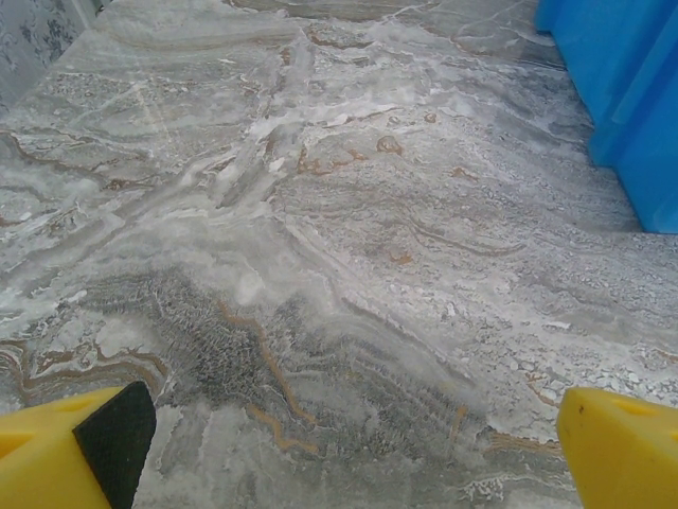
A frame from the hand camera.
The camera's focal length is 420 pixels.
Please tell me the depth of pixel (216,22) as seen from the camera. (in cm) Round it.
It's 31 cm away.
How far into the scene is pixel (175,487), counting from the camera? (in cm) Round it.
Its depth is about 13 cm.
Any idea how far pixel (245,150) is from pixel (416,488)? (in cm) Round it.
Approximately 18 cm.
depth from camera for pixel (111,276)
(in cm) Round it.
18 cm, roughly.
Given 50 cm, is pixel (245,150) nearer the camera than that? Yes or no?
Yes
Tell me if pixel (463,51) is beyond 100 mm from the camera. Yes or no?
Yes
